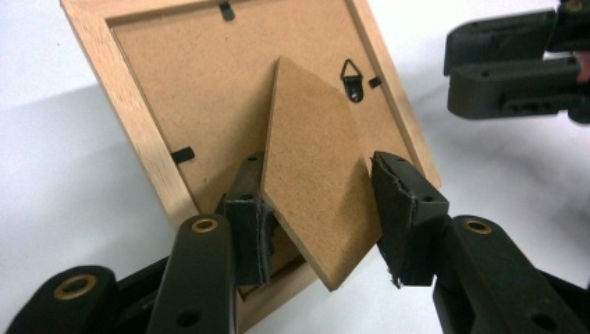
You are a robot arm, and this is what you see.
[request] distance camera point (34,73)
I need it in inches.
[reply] 5.9 in
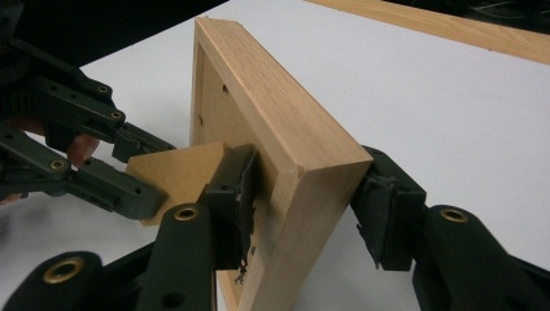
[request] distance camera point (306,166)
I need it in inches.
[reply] 2.8 in
